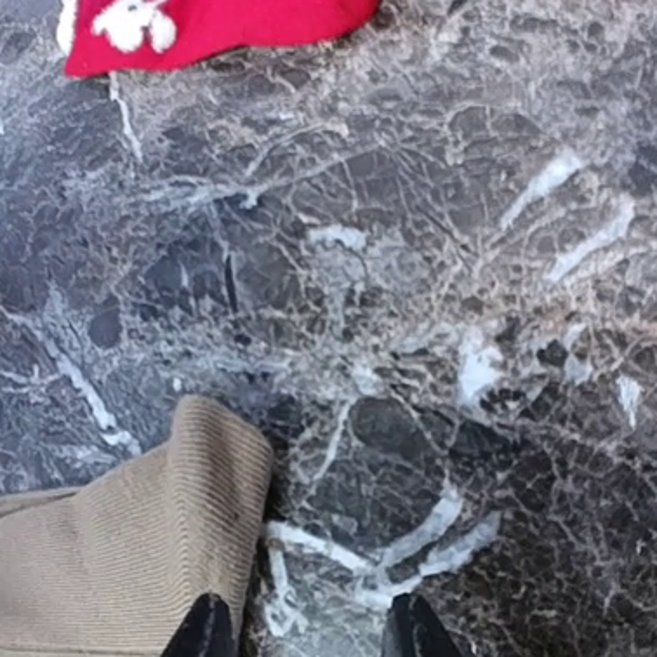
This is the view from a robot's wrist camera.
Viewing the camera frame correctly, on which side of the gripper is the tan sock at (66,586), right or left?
left

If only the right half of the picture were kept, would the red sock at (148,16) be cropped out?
yes

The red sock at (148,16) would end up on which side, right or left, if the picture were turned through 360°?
left

